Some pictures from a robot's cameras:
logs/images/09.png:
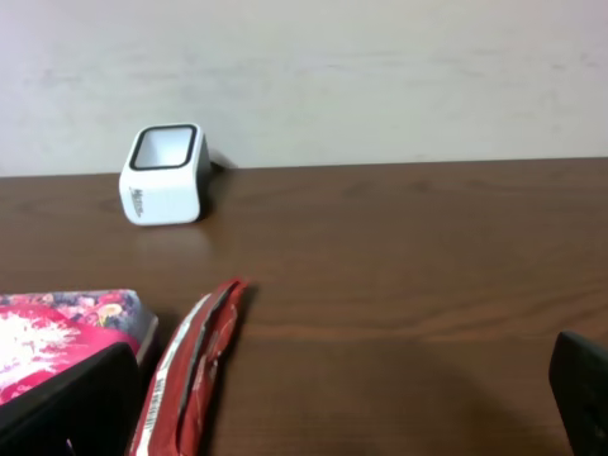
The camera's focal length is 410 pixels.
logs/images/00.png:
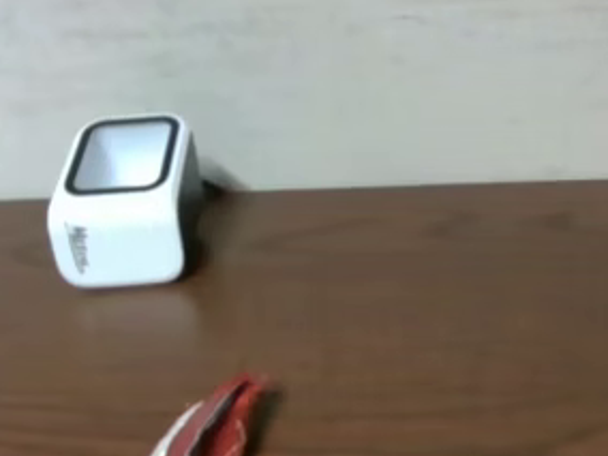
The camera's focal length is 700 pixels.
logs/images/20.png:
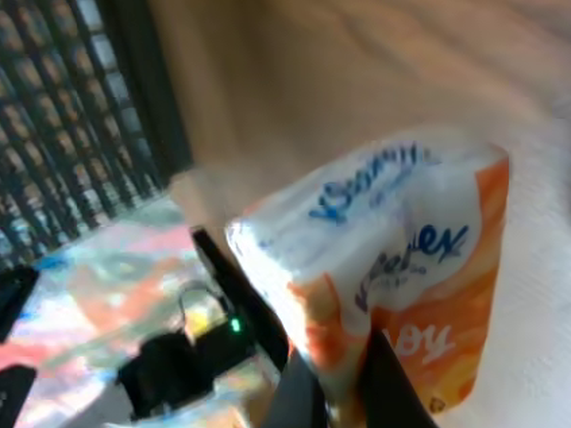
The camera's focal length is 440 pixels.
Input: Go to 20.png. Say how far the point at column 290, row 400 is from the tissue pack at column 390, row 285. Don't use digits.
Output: Three centimetres.
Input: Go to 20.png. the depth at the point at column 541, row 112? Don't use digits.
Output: Eleven centimetres.
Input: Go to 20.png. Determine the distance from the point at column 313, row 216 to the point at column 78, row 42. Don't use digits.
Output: Forty-one centimetres.
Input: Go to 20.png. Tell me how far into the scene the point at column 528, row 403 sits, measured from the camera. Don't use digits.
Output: Seventeen centimetres.
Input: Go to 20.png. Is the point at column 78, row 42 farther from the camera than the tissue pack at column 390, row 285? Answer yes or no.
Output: Yes.
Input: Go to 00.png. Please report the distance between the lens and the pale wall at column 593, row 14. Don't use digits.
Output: Fifty-two centimetres.
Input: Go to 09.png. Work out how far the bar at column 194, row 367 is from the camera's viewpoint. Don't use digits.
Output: Twenty-seven centimetres.
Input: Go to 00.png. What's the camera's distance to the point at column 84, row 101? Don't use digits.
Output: Sixty-three centimetres.
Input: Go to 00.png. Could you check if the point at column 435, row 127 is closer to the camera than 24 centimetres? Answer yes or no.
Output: No.
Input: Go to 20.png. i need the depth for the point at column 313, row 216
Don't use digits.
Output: Eight centimetres.
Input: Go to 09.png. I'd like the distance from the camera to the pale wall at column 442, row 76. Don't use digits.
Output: Fifty-three centimetres.
